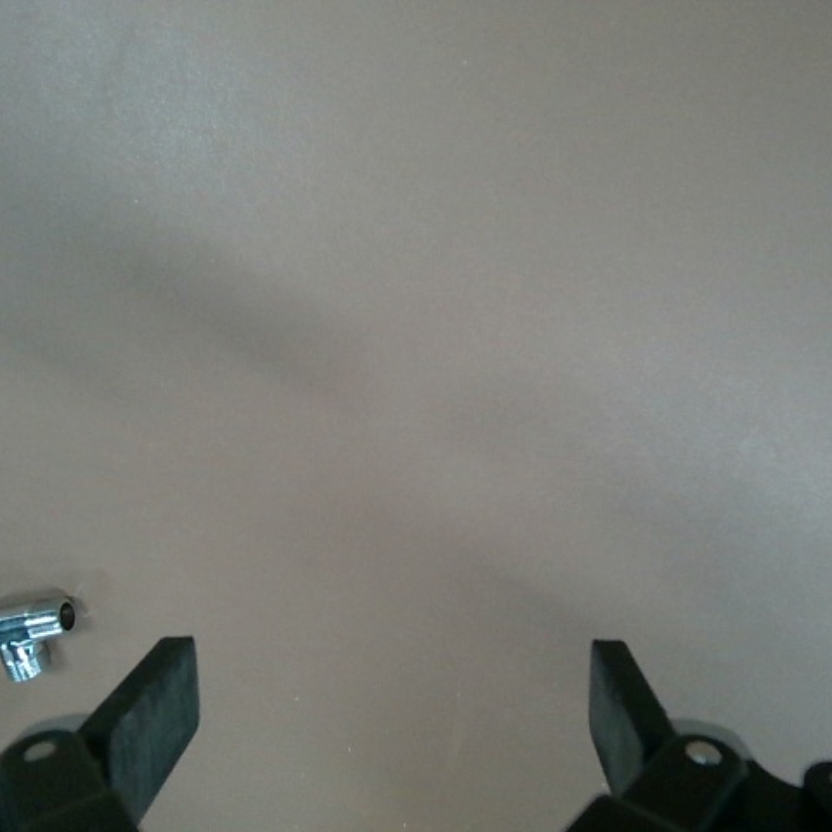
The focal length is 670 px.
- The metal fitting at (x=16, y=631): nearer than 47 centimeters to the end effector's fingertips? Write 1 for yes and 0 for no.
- 1
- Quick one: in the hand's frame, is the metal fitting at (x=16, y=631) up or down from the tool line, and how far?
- 5.7 centimeters down
